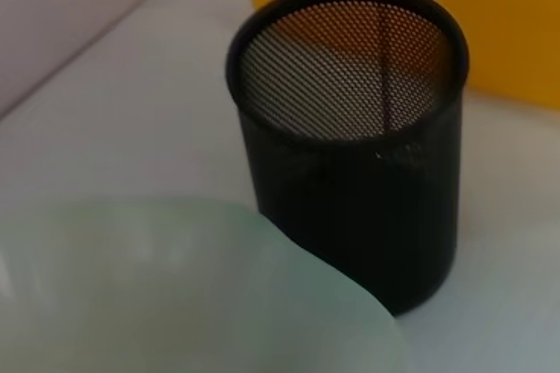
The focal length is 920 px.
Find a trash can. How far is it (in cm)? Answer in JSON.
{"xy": [349, 72], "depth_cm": 36.7}
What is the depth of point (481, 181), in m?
0.408
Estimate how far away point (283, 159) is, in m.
0.302
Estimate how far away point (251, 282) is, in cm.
33.0
